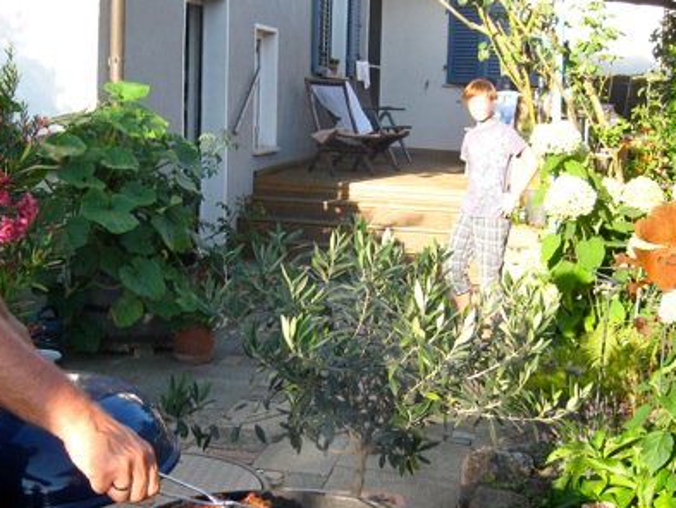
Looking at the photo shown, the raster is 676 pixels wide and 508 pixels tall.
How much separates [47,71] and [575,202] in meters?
4.46

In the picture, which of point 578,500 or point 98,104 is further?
point 98,104

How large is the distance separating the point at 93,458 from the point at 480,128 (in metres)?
6.22

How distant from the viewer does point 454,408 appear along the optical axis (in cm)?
325

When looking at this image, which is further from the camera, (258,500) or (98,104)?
(98,104)

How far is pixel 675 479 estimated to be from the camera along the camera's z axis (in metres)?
3.33

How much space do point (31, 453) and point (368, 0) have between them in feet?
49.8

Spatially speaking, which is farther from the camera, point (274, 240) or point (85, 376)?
point (274, 240)

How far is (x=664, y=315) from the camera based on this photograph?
3.36 meters

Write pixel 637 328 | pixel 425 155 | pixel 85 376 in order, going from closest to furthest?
pixel 85 376 < pixel 637 328 < pixel 425 155

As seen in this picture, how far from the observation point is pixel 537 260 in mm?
5397

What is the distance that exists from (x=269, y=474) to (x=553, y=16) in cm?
424

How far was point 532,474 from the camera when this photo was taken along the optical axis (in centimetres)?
450

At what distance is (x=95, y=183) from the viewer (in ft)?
21.7

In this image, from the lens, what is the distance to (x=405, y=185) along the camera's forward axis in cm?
1195

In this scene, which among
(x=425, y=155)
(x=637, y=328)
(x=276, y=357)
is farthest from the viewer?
(x=425, y=155)

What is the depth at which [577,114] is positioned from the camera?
812 centimetres

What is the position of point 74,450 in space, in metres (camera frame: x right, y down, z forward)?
(-0.42, 0.31, 1.73)

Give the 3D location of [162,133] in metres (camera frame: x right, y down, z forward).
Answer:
(-1.13, -0.78, 7.12)

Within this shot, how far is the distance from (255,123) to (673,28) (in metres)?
6.47

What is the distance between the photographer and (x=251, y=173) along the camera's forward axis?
11560 millimetres

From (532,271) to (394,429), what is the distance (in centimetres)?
203

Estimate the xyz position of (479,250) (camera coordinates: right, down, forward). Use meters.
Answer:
(0.96, -0.02, 7.59)
